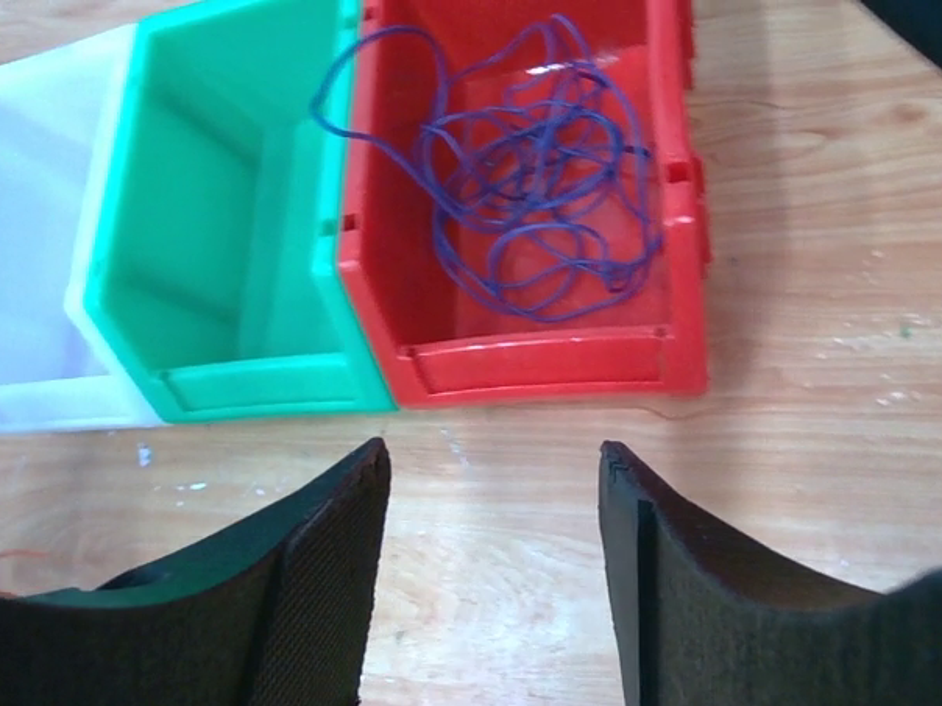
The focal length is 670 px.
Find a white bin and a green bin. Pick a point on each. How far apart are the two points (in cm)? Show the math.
White bin: pixel (2, 287), depth ≈ 34.8 cm
Green bin: pixel (219, 310), depth ≈ 32.8 cm
Gap in the image plane ≈ 12.5 cm
Depth gap = 34.8 − 32.8 = 2.0 cm
Distance = √(gap in the image plane² + depth gap²) = √(12.5² + 2.0²) = 12.7 cm
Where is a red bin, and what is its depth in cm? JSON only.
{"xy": [467, 354], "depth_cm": 24.6}
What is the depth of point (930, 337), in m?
0.24
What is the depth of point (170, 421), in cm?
30.4
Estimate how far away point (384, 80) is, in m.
0.26
